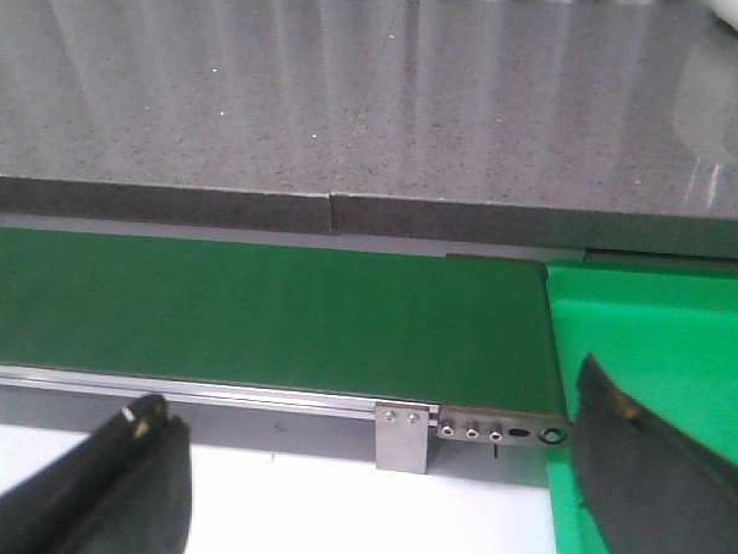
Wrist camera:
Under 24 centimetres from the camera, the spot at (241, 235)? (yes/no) no
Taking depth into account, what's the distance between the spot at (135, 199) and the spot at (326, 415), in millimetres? about 292 millimetres
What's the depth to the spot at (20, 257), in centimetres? about 49.0 centimetres
